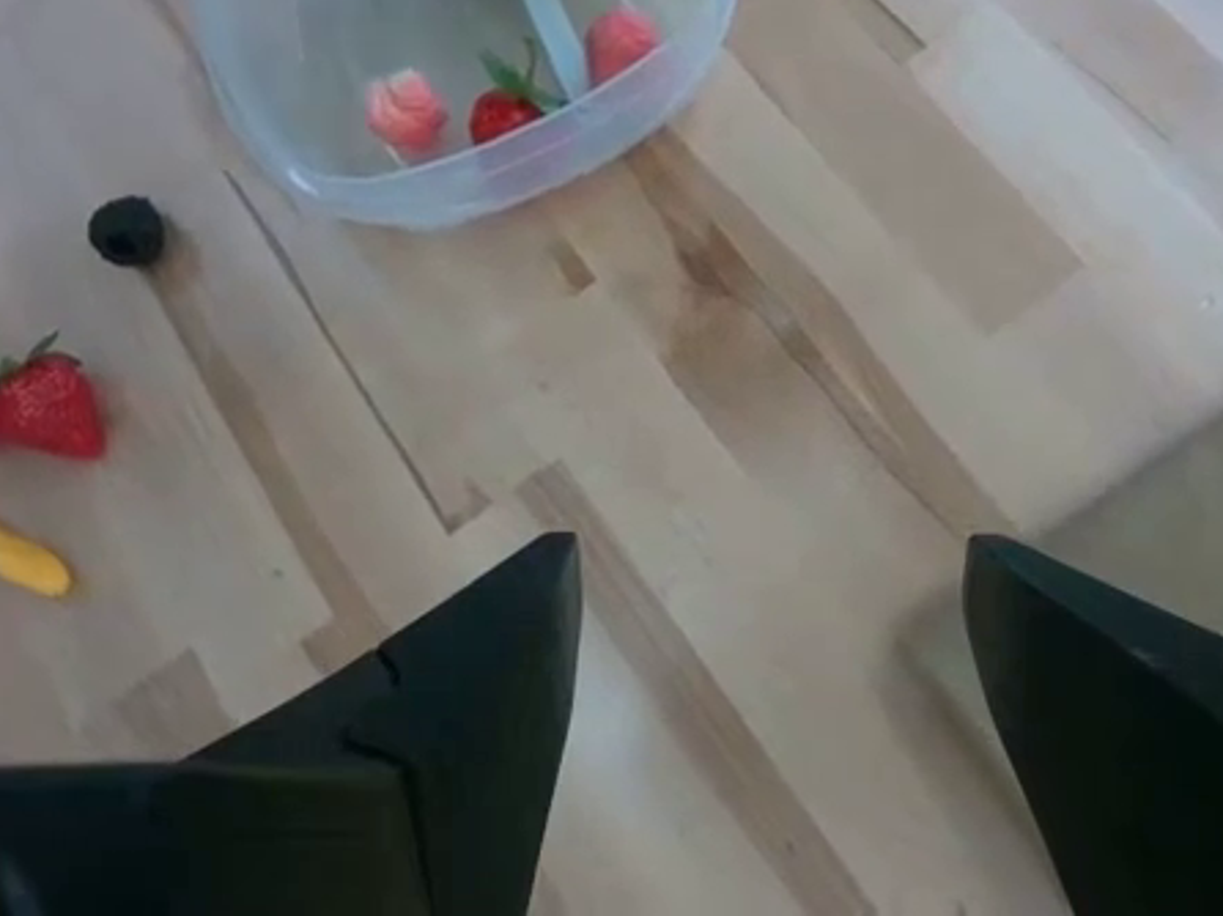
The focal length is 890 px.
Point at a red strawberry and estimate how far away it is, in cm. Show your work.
Location: (621, 34)
Edge pixels: (587, 59), (646, 20)
Size in pixels = sqrt((646 - 587)**2 + (59 - 20)**2) = 71 px
True size ~ 2.5 cm
Distance = focal length * true size / size in pixels = 890 * 2.5 / 71 = 31.3 cm
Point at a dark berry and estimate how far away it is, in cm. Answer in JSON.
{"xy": [127, 229], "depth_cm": 30.8}
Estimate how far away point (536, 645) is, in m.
0.08
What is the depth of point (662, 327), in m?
0.30
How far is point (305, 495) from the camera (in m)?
0.29
